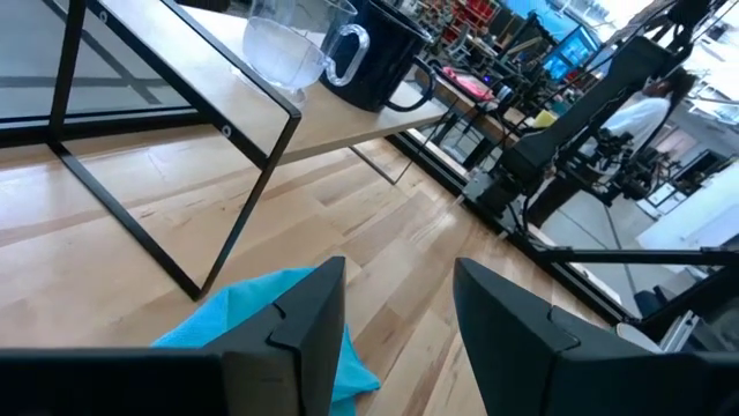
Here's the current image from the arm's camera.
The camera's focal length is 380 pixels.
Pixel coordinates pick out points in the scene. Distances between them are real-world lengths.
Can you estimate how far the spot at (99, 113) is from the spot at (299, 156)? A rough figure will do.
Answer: 247 mm
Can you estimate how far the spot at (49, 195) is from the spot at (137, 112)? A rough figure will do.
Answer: 145 mm
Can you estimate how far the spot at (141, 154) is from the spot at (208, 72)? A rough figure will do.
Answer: 168 mm
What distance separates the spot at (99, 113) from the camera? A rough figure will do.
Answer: 369 mm
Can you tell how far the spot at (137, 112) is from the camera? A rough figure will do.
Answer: 405 mm
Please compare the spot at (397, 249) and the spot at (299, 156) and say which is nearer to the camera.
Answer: the spot at (299, 156)
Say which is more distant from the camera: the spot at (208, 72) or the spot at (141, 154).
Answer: the spot at (141, 154)
